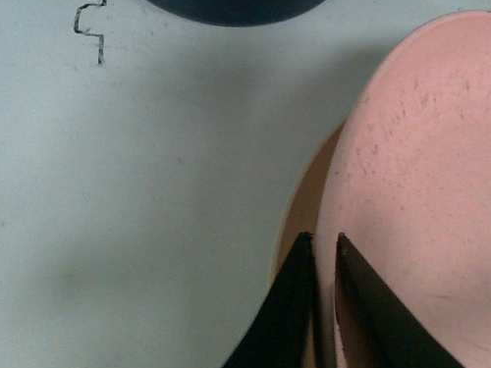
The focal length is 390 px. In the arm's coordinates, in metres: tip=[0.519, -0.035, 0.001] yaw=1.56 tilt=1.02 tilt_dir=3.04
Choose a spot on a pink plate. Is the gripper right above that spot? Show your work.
Pink plate: at (459, 185)
Spot straight below the gripper: (313, 235)
Offset right in the picture ≈ 0.069 m
Offset up in the picture ≈ 0.033 m
Picture right, in the arm's axes = (cos(yaw), sin(yaw)) = (cos(1.56), sin(1.56)) = (0.011, 1.000)
Picture up, in the arm's axes = (-sin(yaw), cos(yaw)) = (-1.000, 0.011)
Move = offset right × picture right + offset up × picture up = 0.069 × (0.011, 1.000) + 0.033 × (-1.000, 0.011) = (-0.032, 0.069) m
Target = tip + move = (0.519, -0.035) + (-0.032, 0.069) = (0.487, 0.034) m
Length of the move = √((-0.032)² + 0.069²) = 0.076 m
Lined up (within 0.02 m)? 0.076 ≥ 0.02, so no
